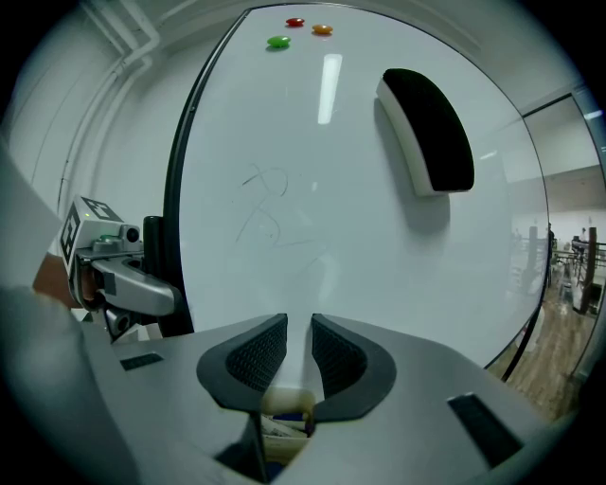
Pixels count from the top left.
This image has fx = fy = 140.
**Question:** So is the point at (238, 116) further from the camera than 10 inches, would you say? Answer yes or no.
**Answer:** No

